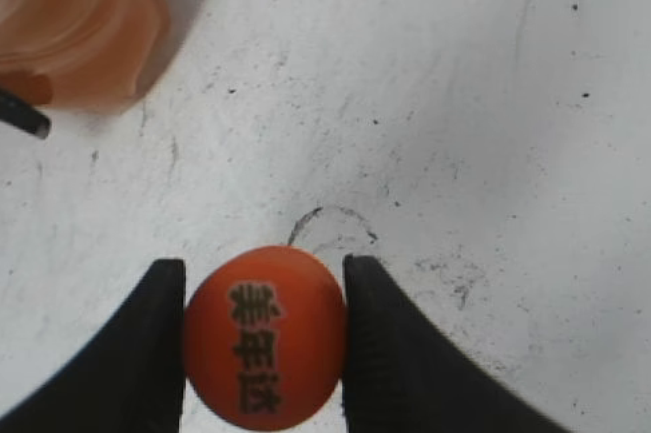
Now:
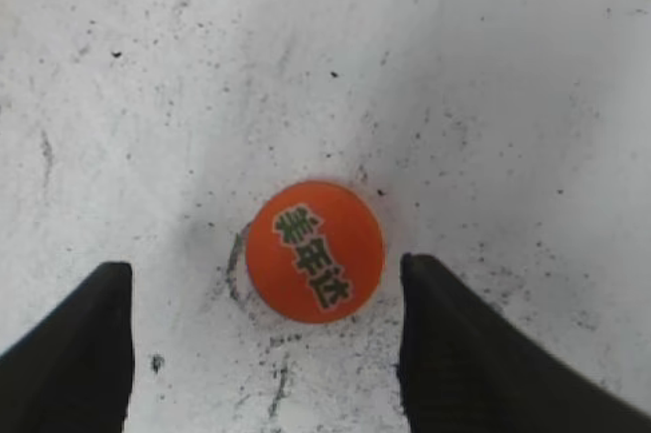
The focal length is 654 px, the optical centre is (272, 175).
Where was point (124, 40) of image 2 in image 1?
[238, 82]
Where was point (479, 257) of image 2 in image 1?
[457, 254]
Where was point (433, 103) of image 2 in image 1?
[439, 149]
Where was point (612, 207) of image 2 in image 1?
[548, 231]
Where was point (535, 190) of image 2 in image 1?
[499, 214]
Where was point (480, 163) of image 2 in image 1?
[465, 192]
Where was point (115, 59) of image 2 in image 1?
[230, 94]
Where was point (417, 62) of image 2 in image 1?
[431, 121]
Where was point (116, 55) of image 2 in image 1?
[231, 91]
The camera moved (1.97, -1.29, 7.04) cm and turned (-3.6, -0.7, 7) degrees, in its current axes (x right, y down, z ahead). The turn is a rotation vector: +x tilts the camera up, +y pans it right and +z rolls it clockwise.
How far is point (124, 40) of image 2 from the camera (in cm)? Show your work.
Same point in image 1: (238, 82)
Lens distortion: small
Corrected for the turn = (238, 82) rotated by (3.6, 0.7, -7) degrees = (232, 44)
Shift in x = 232 - 124 = 108 px
Pixels from centre = 232 - 272 = -40 px
Depth = (focal length × move right - pixels from centre × move ahead) / shift = (654 × 1.97 - (-40) × 7.04) / 108 = (1288.38 - (-281.6)) / 108 = 1569.98 / 108 = 14.5 cm
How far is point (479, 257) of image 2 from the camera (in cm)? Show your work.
Same point in image 1: (457, 254)
Lens distortion: small
Corrected for the turn = (457, 254) rotated by (3.6, 0.7, -7) degrees = (471, 189)
Shift in y = 189 - 257 = -68 px
Pixels from centre = 189 - 175 = 14 px
Depth = (focal length × move down - pixels from centre × move ahead) / shift = (654 × (-1.29) - 14 × 7.04) / (-68) = (-843.66 - 98.56) / (-68) = -942.22 / (-68) = 13.9 cm
